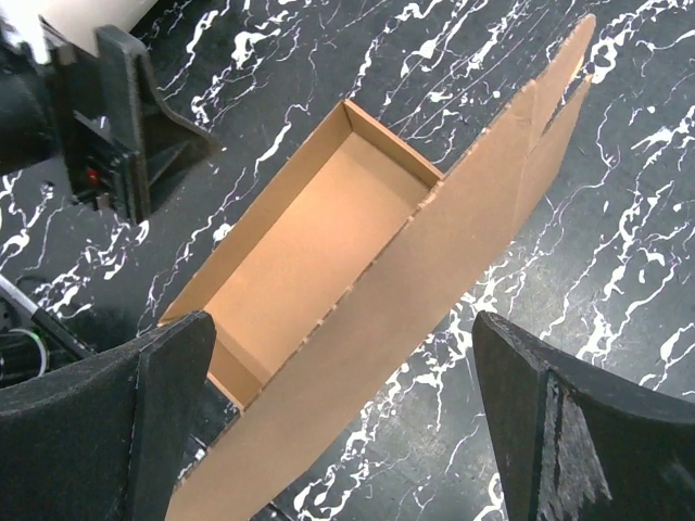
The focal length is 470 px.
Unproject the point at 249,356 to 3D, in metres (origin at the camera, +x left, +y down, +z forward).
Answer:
(0.097, 0.095, 0.470)

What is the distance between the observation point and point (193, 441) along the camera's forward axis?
47.7cm

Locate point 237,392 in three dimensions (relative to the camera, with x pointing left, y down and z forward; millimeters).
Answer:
(102, 123, 442)

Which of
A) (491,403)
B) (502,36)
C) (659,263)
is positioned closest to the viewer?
(491,403)

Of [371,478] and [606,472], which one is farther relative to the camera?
[371,478]

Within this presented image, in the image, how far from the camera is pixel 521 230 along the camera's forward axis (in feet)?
1.39

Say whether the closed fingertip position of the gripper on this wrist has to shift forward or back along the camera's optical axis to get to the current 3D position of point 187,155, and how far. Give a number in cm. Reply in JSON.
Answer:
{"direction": "forward", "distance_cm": 14.0}

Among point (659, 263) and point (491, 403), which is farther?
point (659, 263)

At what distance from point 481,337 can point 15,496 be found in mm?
113

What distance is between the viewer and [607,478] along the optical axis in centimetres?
6.8

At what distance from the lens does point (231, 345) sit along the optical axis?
1.554 feet

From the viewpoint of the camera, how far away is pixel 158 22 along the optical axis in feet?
1.68

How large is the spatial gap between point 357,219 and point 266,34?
216 mm

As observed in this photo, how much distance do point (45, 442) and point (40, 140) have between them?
0.20 metres

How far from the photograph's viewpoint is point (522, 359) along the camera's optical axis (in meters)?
0.10

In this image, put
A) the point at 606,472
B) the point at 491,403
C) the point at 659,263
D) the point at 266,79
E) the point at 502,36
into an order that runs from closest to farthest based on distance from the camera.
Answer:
the point at 606,472 → the point at 491,403 → the point at 659,263 → the point at 502,36 → the point at 266,79

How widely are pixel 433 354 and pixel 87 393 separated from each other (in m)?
0.38

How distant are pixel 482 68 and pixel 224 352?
370 millimetres

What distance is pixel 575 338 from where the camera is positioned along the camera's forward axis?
0.41 m

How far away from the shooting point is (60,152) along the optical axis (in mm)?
231

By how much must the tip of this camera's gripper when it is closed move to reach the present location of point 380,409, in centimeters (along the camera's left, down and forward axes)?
(-3.4, 12.2, 29.3)

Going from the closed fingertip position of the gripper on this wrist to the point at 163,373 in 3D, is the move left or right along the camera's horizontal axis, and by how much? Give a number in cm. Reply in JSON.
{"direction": "left", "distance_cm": 4.2}

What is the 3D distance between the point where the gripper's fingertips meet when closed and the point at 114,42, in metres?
0.15

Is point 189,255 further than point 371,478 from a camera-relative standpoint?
Yes

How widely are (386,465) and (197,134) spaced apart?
332mm

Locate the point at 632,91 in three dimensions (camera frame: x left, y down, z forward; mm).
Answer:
(-257, -152, 413)

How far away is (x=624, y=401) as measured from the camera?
0.07 metres
